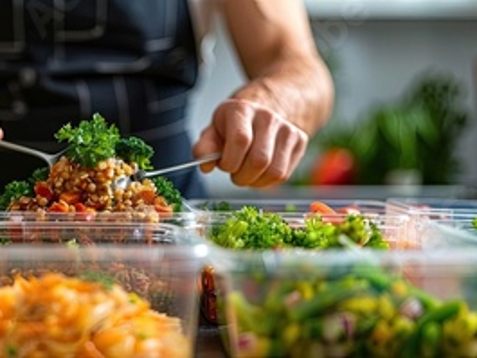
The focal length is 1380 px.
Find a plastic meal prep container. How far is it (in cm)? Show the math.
Location: (294, 220)
Opposite edges: (189, 229), (405, 216)
Size in pixels = √((405 - 189)² + (229 - 216)²) = 216 px
Physical size ≈ 16.8 cm
Depth = focal length · physical size / size in pixels = 1380 · 16.8 / 216 = 107.3 cm
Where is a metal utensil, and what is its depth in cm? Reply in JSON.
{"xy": [11, 146], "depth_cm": 112.6}
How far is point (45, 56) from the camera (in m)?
1.48
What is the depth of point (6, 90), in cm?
148.6
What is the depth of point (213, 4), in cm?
153.7
